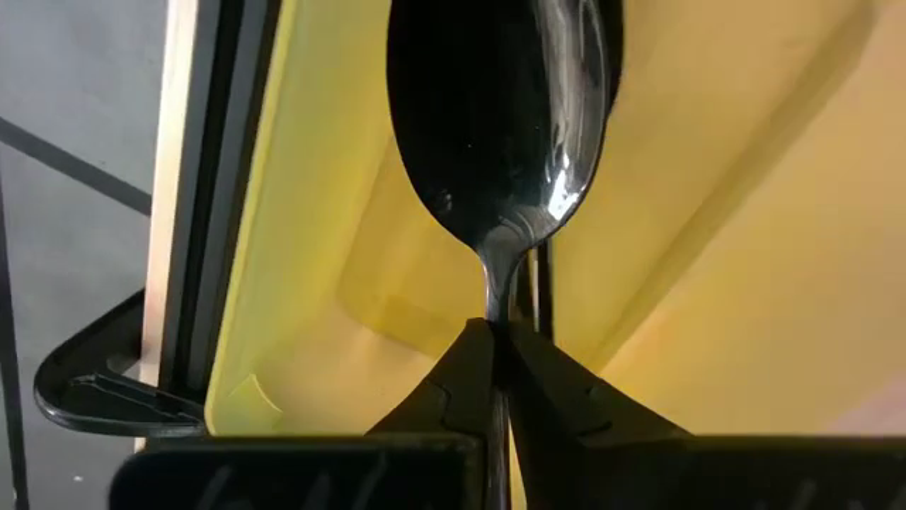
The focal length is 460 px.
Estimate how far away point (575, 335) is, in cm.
17.2
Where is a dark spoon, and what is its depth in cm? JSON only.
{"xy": [499, 70], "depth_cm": 8.7}
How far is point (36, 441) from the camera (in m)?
1.970
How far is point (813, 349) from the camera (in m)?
0.158
